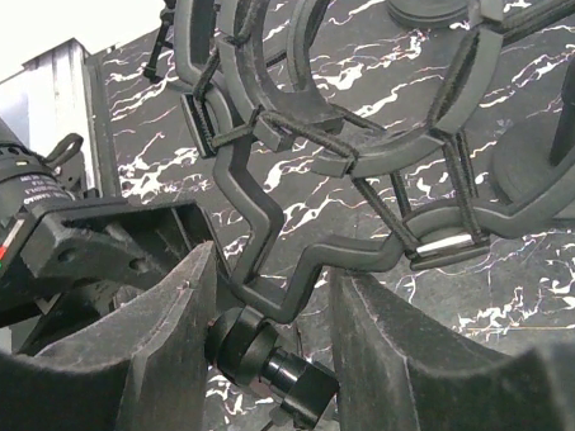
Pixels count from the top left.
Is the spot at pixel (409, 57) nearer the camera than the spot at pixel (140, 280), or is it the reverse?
The spot at pixel (140, 280).
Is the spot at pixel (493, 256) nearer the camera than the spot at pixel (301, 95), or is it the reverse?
The spot at pixel (301, 95).
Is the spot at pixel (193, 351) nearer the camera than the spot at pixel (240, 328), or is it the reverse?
The spot at pixel (193, 351).
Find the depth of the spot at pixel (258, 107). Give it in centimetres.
Approx. 11.2 cm.
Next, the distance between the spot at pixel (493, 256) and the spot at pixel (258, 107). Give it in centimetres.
Approx. 36.5 cm.
